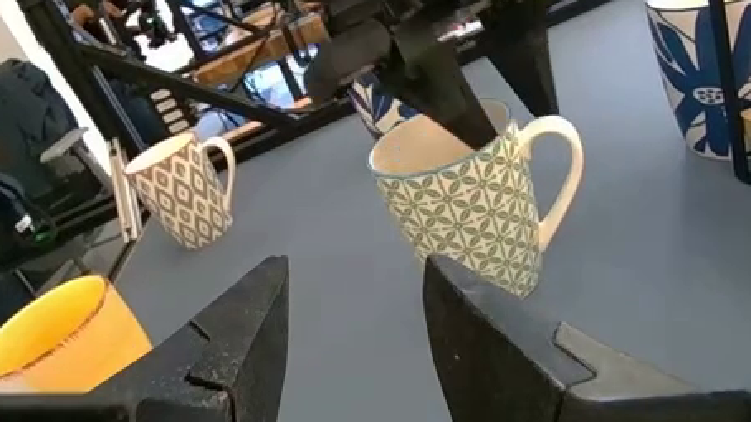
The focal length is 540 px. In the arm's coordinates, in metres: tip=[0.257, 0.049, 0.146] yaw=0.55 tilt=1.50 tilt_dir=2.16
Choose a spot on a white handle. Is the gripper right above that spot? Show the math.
White handle: at (543, 126)
Spot straight below the gripper: below the image
Error right in the image ≈ 0.090 m
Error up in the image ≈ 0.187 m
Image right, in the arm's axes = (cos(yaw), sin(yaw)) = (cos(0.55), sin(0.55)) = (0.853, 0.523)
Image up, in the arm's axes = (-sin(yaw), cos(yaw)) = (-0.523, 0.853)
Move = error right × image right + error up × image up = 0.090 × (0.853, 0.523) + 0.187 × (-0.523, 0.853) = (-0.021, 0.207) m
Target = tip + move = (0.257, 0.049) + (-0.021, 0.207) = (0.236, 0.256) m
Length of the move = √((-0.021)² + 0.207²) = 0.208 m
Lined up (within 0.02 m)? 0.208 ≥ 0.02, so no
